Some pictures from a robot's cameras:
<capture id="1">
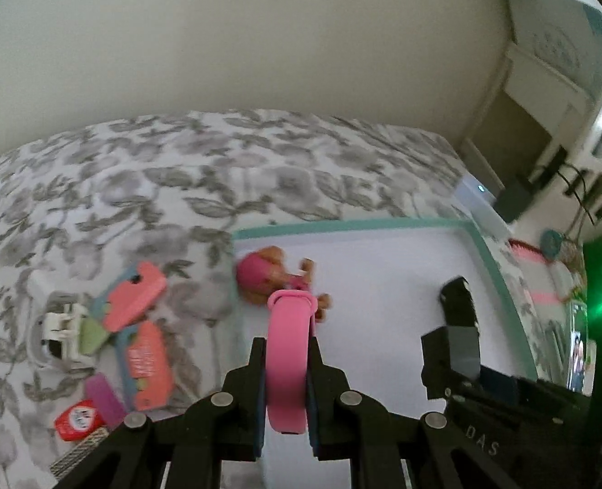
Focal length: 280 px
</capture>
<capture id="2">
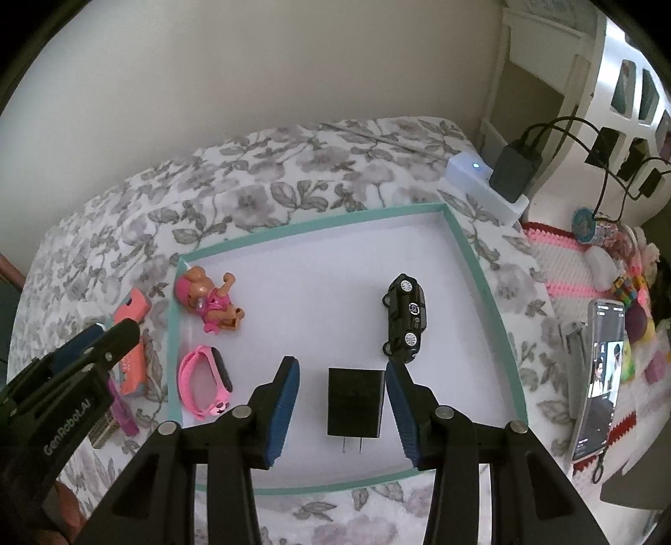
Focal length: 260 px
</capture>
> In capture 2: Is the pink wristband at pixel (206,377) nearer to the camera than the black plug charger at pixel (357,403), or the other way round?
The black plug charger is in front.
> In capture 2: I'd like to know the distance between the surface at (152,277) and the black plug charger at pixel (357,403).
The distance is about 28.9 cm.
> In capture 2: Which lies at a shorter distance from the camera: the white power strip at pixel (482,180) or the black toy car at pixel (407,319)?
The black toy car is nearer.
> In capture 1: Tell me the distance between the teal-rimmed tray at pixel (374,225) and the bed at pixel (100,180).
Looks like 34.4 cm.
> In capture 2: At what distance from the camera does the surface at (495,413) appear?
About 18.0 cm from the camera.
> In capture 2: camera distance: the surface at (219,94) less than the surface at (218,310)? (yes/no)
no
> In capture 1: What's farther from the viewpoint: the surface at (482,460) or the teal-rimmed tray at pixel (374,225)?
The teal-rimmed tray at pixel (374,225) is deeper.
